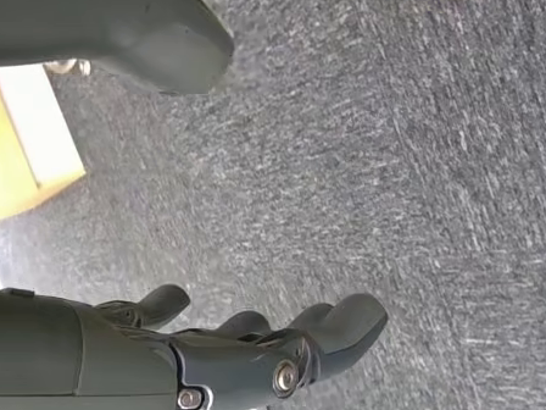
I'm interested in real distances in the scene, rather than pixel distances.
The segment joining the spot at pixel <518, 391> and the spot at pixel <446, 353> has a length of 4.3 in.
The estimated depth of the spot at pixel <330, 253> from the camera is 35.9 in.
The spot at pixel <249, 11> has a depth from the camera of 34.0 in.
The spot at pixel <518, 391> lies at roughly 29.3 in from the camera.
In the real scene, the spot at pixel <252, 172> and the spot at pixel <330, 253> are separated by 8.4 in, point to point.
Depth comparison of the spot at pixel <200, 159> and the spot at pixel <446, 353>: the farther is the spot at pixel <200, 159>.
